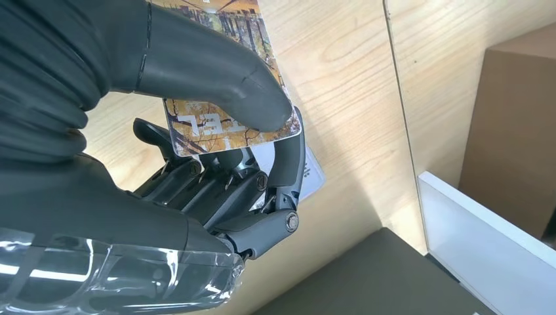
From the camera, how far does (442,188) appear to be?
268 millimetres

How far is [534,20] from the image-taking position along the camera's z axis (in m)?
0.230

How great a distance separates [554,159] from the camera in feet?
0.724

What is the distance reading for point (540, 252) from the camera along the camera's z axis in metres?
0.198
